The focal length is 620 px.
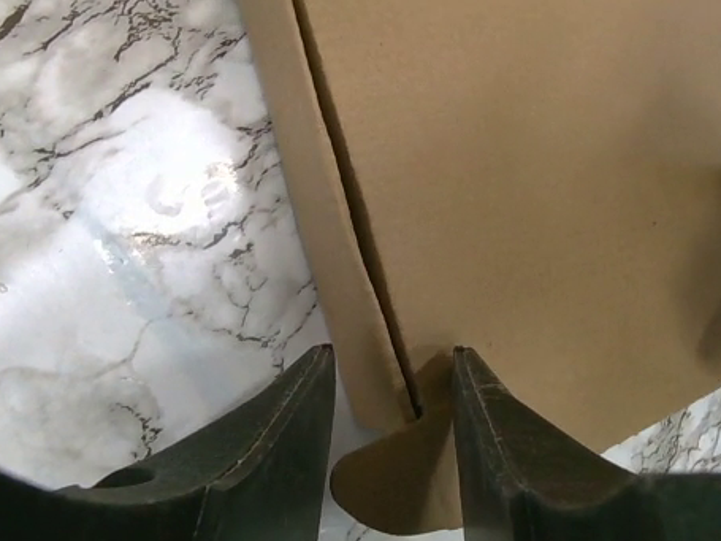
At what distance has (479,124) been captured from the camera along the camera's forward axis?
163 millimetres

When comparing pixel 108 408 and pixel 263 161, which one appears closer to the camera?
pixel 108 408

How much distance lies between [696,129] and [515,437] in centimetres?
15.5

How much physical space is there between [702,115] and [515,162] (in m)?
0.082

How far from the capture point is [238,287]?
6.51 inches

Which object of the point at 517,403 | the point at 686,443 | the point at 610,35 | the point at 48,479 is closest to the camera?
the point at 517,403

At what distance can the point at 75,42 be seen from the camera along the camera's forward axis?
0.158 meters

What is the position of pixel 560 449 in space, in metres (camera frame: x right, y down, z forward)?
(0.027, 0.025, 0.083)

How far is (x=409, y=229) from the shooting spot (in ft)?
0.491

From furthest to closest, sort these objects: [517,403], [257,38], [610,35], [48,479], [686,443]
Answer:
[686,443], [610,35], [257,38], [48,479], [517,403]

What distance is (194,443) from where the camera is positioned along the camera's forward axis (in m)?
0.091

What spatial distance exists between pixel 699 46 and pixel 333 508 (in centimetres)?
19.0

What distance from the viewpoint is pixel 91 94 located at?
0.517ft

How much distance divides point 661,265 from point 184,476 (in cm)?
15.5

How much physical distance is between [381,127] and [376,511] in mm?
91

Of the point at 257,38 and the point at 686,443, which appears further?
the point at 686,443

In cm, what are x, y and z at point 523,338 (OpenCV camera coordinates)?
(4.2, 1.8, 15.7)

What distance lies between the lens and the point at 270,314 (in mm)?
168

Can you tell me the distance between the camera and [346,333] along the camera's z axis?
0.156 m

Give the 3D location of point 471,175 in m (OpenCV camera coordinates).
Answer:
(0.029, -0.024, 0.159)

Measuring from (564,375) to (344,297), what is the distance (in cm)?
6.2

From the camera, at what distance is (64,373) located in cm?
14.6

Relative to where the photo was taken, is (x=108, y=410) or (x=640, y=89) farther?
(x=640, y=89)
